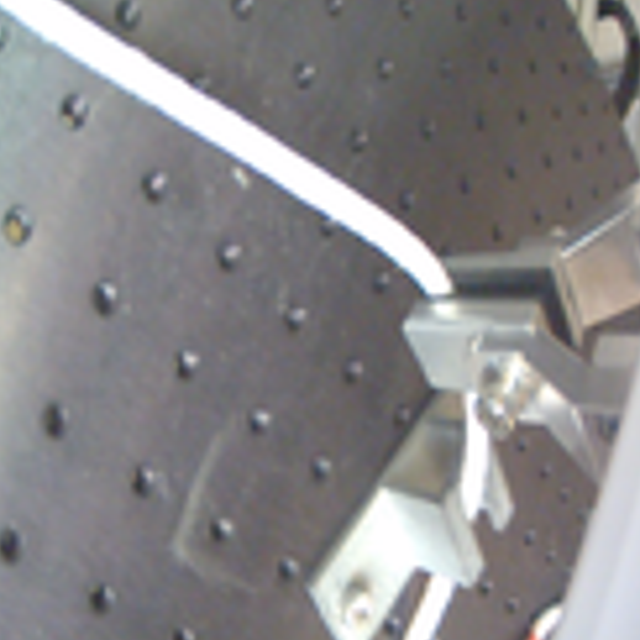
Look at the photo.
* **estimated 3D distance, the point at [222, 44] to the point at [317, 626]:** 5.2 inches
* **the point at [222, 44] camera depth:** 5.7 inches
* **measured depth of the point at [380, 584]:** 6.8 inches
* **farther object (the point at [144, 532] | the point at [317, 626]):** the point at [317, 626]
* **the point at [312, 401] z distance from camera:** 6.3 inches
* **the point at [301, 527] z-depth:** 6.2 inches
